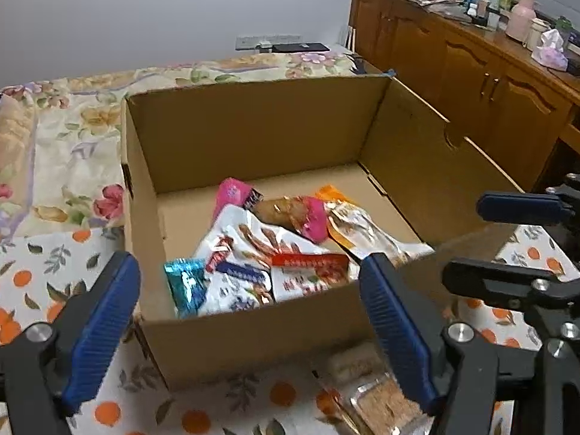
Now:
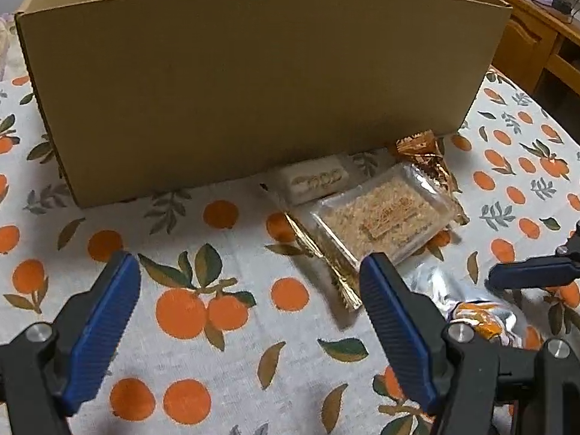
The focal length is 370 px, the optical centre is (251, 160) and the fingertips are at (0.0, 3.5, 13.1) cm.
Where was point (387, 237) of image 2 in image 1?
[404, 413]
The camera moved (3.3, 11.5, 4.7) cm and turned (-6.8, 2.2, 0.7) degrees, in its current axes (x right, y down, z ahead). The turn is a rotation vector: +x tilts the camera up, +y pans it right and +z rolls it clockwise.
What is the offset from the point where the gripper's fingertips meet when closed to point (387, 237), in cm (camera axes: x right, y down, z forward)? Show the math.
Same point in image 1: (404, 413)
Lens distortion: too large to triangulate
Depth by eye ≈ 18.0 cm
Right of the camera ≈ 7.1 cm
Down from the camera ≈ 4.0 cm
Offset = (right, down, depth) − fingertips = (7.1, 4.0, 18.0) − (0.0, 3.5, 13.1) = (7.1, 0.5, 4.9) cm
Would the fingertips close on that exact spot? no
